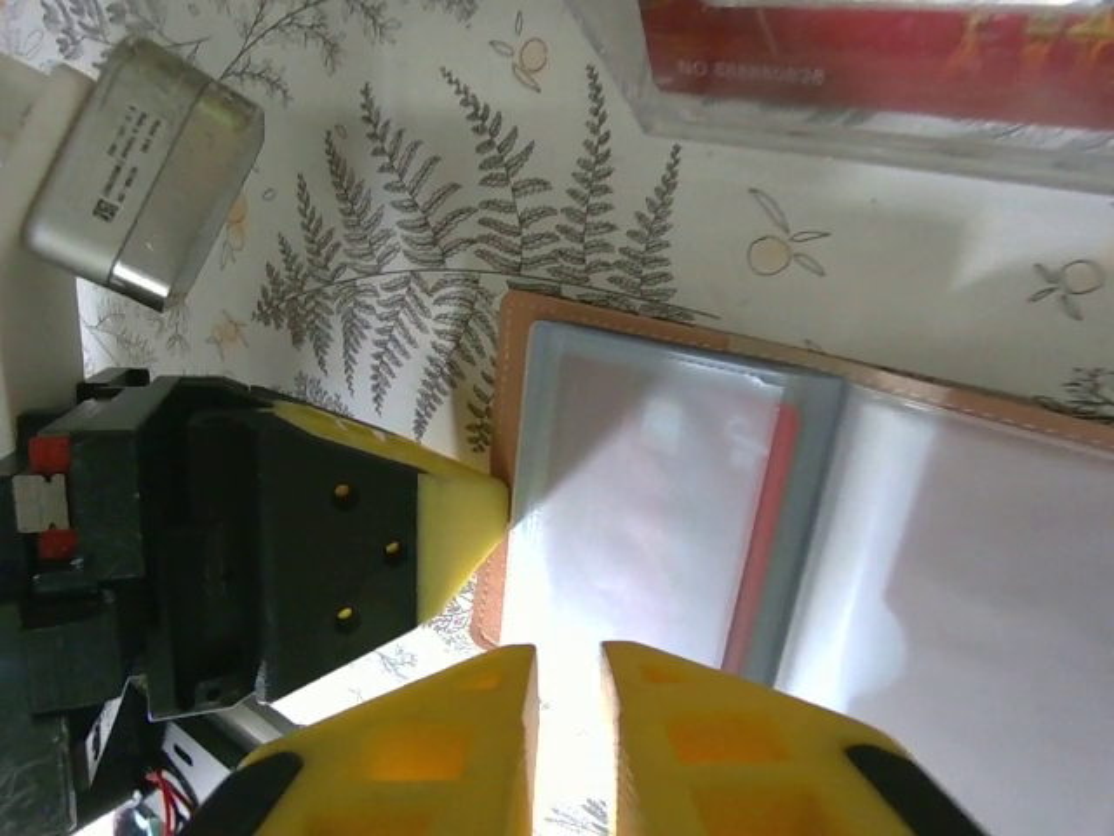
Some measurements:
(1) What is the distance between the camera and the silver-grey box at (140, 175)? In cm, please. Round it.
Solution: 12 centimeters.
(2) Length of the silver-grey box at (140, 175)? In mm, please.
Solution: About 41 millimeters.
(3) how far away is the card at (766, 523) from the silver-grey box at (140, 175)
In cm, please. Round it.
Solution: Straight line: 13 centimeters.
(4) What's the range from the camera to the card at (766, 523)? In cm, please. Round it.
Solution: The depth is 13 centimeters.
